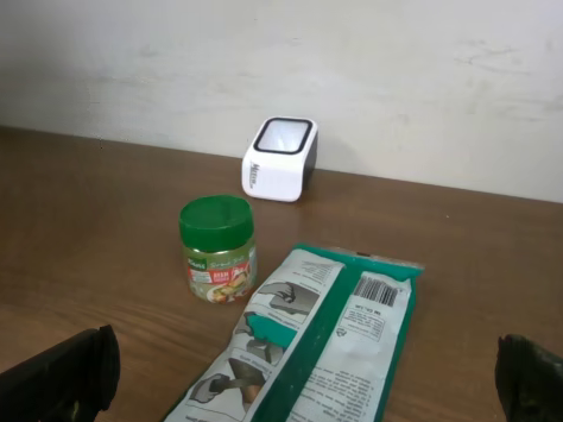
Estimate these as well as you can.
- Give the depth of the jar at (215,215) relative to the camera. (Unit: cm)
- 34.0 cm
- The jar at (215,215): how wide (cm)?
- 6.3 cm
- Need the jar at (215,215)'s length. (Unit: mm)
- 99 mm
